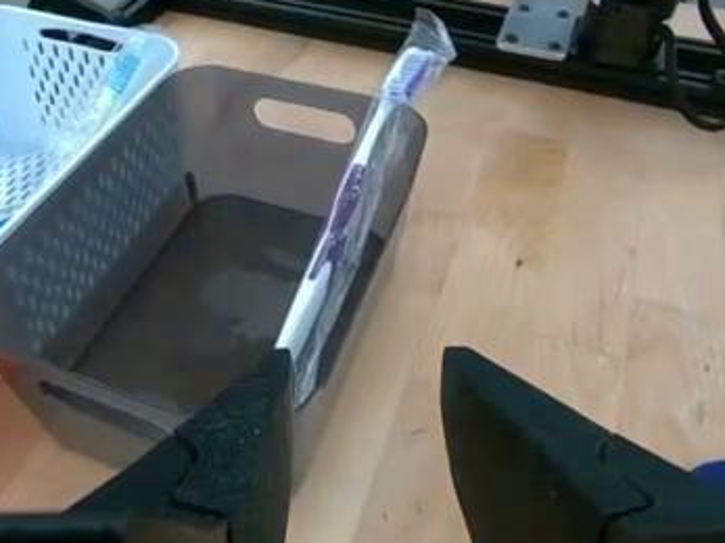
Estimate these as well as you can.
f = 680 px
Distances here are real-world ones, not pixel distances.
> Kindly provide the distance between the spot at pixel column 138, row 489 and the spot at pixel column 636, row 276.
Somewhere around 35.1 centimeters.
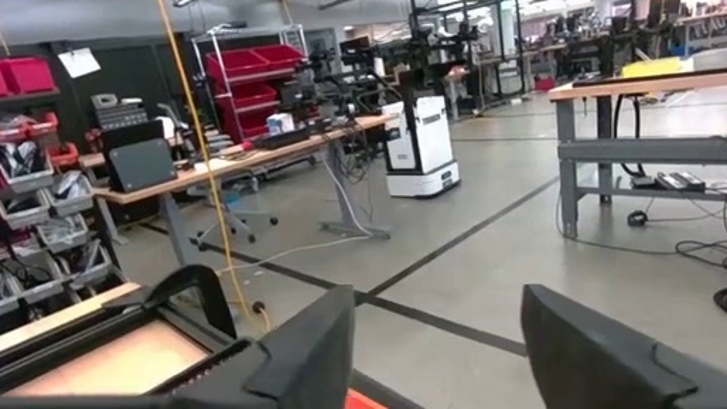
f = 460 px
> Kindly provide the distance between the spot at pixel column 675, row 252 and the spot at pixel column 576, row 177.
Somewhere around 62.3 centimeters.
